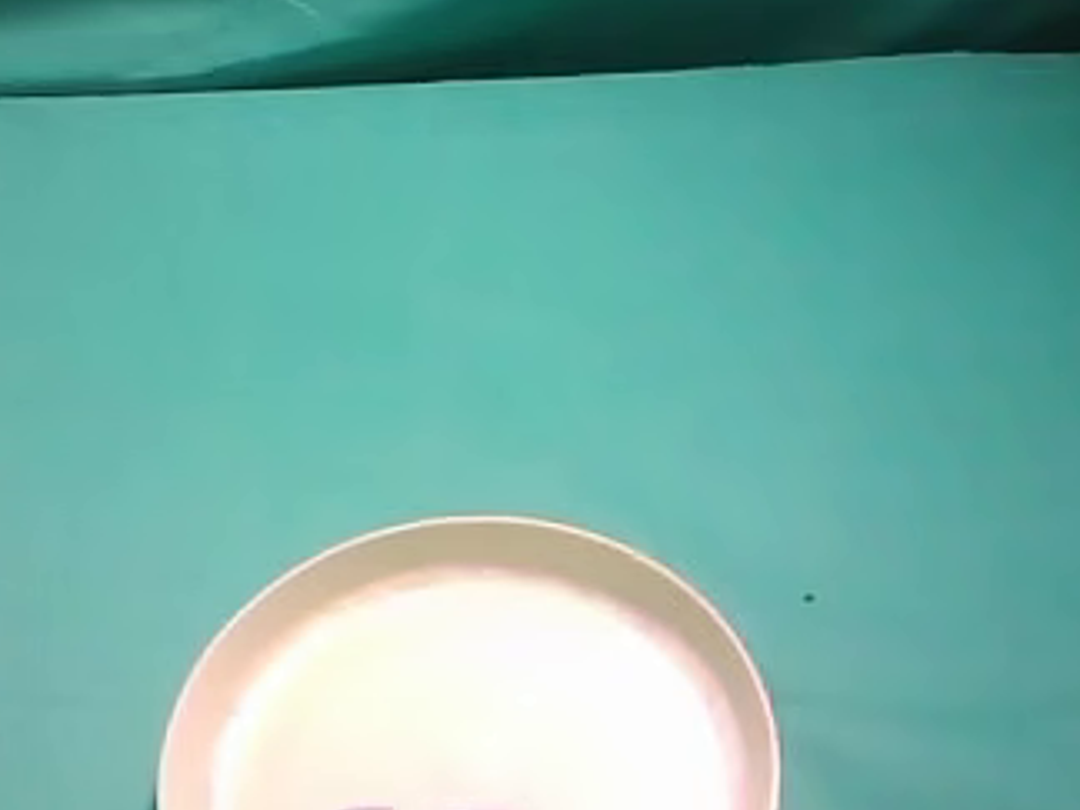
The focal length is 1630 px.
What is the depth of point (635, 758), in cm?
50.7
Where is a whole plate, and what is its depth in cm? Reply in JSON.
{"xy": [588, 685], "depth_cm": 52.9}
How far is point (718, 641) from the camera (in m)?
0.52
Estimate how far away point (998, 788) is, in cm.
48.7
